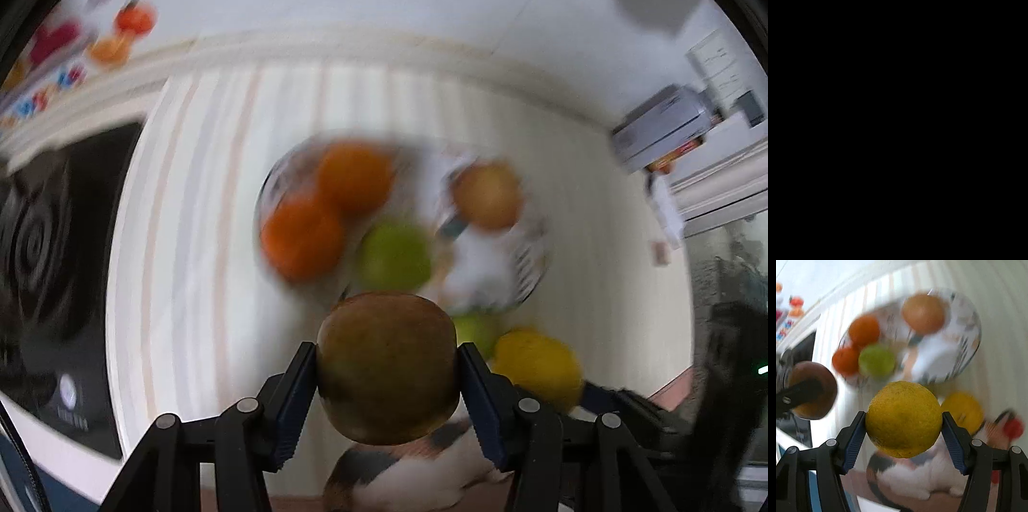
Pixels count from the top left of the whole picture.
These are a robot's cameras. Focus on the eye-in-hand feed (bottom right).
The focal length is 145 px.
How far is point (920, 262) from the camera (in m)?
0.27
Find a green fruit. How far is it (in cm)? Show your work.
Pixel: (877, 360)
Edge pixels: (873, 376), (881, 344)
Apparent span = √((881 - 873)² + (376 - 344)²) = 33 px
True span ≈ 5.1 cm
Depth = focal length · true span / apparent span = 145 · 5.1 / 33 = 22.4 cm
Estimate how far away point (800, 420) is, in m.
0.39
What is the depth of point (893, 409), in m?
0.10
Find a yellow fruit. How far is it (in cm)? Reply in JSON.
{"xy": [903, 419], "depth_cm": 9.4}
